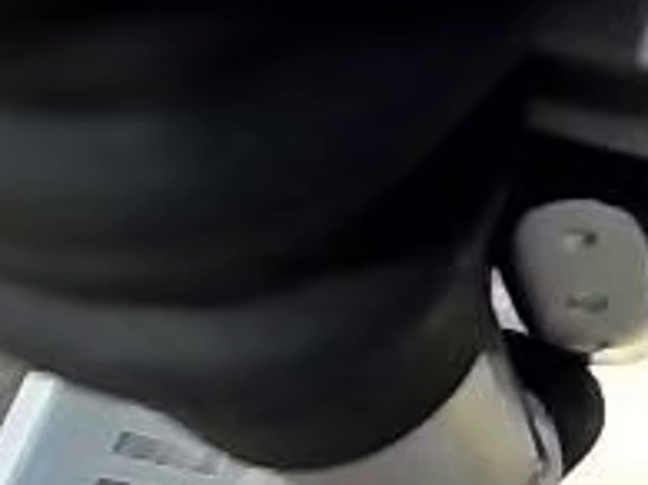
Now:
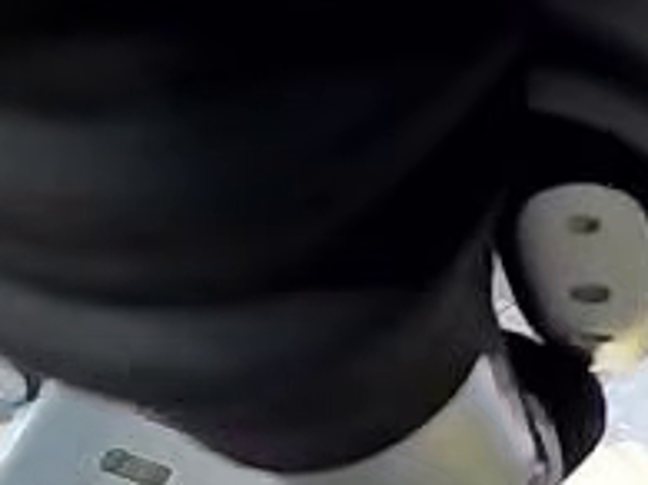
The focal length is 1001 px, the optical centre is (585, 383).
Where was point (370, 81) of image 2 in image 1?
on the gripper
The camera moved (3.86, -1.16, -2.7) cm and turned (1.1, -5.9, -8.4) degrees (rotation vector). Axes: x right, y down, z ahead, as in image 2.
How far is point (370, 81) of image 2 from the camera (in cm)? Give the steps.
Match in image 1: it moves with the camera, so can't triangulate
Depth ≈ 6.0 cm
